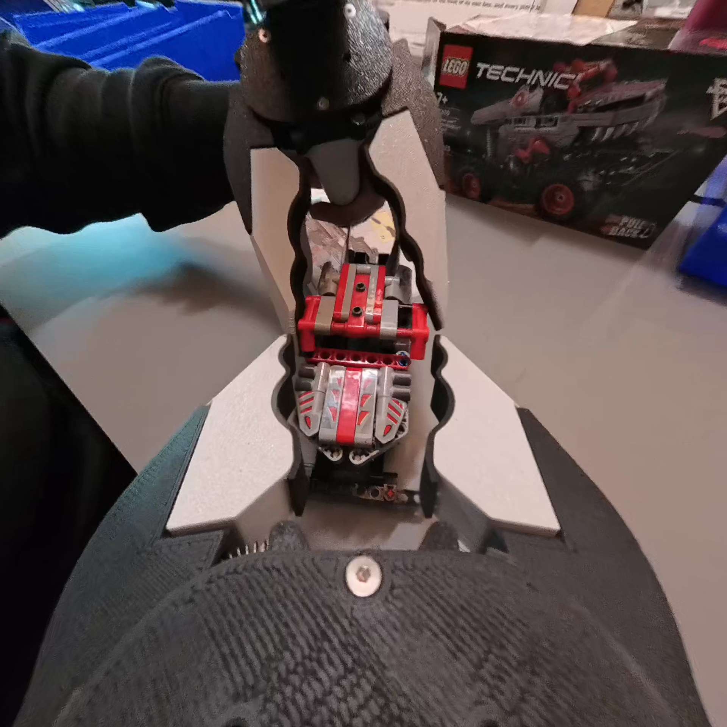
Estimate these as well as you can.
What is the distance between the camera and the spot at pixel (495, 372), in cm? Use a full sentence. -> Looking through the camera, the spot at pixel (495, 372) is about 23.5 centimeters away.
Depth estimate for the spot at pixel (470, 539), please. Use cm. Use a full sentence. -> The spot at pixel (470, 539) lies at roughly 6.7 centimeters from the camera.
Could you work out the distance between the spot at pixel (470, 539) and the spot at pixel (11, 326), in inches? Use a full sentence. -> The actual distance between the spot at pixel (470, 539) and the spot at pixel (11, 326) is close to 16.5 inches.
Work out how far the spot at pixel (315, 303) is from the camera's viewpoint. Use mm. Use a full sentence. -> The spot at pixel (315, 303) sits 158 millimeters from the camera.
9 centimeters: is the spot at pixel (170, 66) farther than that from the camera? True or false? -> True.
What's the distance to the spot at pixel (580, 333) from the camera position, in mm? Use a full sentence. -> From where the picture was taken, the spot at pixel (580, 333) is about 254 millimeters away.
